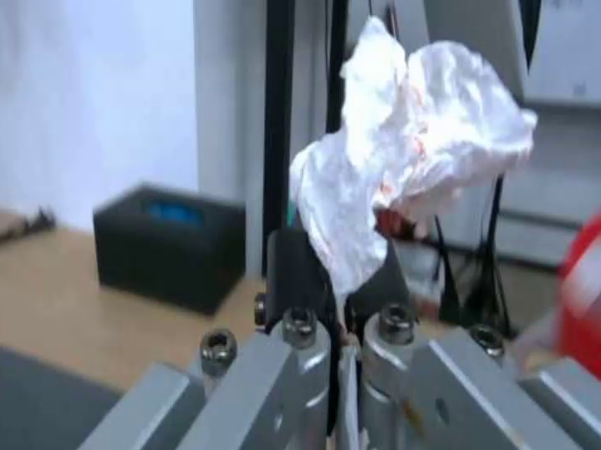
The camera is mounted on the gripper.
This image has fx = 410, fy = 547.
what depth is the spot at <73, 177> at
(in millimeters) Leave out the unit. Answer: 757
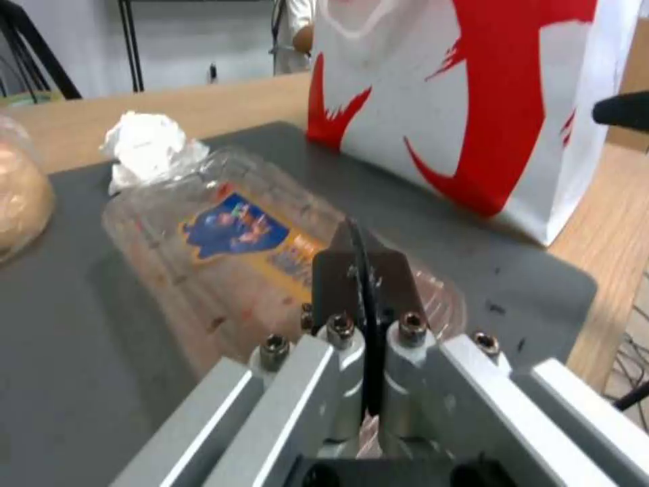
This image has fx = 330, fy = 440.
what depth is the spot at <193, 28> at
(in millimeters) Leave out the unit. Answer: 2623
